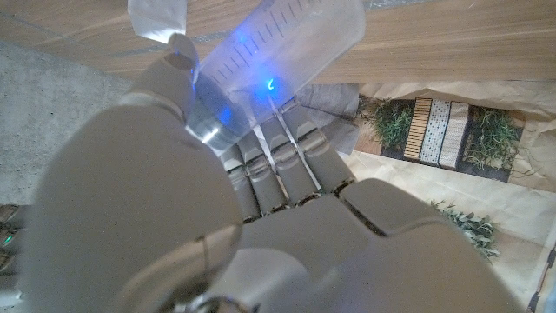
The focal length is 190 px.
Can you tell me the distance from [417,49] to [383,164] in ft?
0.705

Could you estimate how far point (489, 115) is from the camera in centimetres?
36.3

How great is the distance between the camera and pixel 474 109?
1.224 feet

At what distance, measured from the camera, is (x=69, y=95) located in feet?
1.977

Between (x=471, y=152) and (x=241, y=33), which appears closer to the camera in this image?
(x=241, y=33)

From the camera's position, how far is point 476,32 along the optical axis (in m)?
0.242

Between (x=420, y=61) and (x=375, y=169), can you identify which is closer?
(x=420, y=61)

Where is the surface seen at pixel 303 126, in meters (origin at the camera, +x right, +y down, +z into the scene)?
(0.018, -0.019, 0.117)

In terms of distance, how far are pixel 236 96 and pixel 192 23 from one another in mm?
272

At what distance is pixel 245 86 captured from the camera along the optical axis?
11.0 cm

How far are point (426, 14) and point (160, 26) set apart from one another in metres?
0.303

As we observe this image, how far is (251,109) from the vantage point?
0.116m

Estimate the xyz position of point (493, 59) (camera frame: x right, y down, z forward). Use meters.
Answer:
(0.334, -0.141, 0.295)

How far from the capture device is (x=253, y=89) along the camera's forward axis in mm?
112

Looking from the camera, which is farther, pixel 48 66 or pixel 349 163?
pixel 48 66

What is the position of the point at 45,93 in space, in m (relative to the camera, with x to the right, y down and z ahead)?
(-0.657, -0.179, 0.562)

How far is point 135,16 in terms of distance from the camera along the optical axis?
20.7 cm

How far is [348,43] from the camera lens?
112 mm

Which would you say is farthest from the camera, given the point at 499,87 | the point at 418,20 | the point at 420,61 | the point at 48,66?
the point at 48,66

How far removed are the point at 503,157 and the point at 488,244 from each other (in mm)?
149

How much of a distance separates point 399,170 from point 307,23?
414mm

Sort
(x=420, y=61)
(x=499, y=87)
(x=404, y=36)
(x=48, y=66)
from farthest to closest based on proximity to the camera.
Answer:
(x=48, y=66), (x=499, y=87), (x=420, y=61), (x=404, y=36)

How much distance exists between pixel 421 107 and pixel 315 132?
1.378 feet
